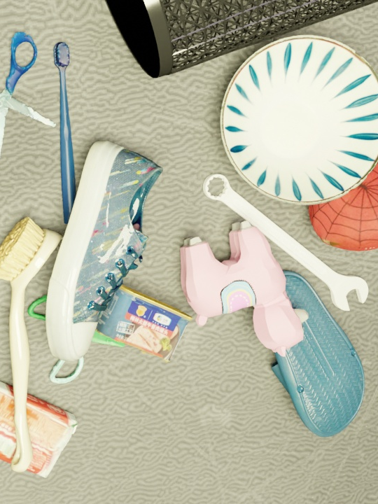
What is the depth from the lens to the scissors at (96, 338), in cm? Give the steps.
Edges: (30, 303), (79, 374)
Real span across the view ≈ 9.9 cm
Span in pixels = √((79 − 30)² + (374 − 303)²) = 86 px
Focal length ≈ 640 px
Depth = focal length × real span ÷ span in pixels = 640 × 9.9 ÷ 86 = 73.7 cm
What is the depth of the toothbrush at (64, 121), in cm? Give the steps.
Edges: (60, 41), (68, 221)
Real span across the view ≈ 19.1 cm
Span in pixels = √((68 − 60)² + (221 − 41)²) = 180 px
Depth = focal length × real span ÷ span in pixels = 640 × 19.1 ÷ 180 = 67.9 cm
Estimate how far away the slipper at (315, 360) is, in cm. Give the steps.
Edges: (283, 272), (360, 405)
Real span across the view ≈ 18.9 cm
Span in pixels = √((360 − 283)² + (405 − 272)²) = 154 px
Depth = focal length × real span ÷ span in pixels = 640 × 18.9 ÷ 154 = 78.5 cm
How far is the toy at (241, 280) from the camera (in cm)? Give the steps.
Edges: (234, 223), (284, 356)
Real span across the view ≈ 16.0 cm
Span in pixels = √((284 − 234)² + (356 − 223)²) = 142 px
Depth = focal length × real span ÷ span in pixels = 640 × 16.0 ÷ 142 = 72.1 cm
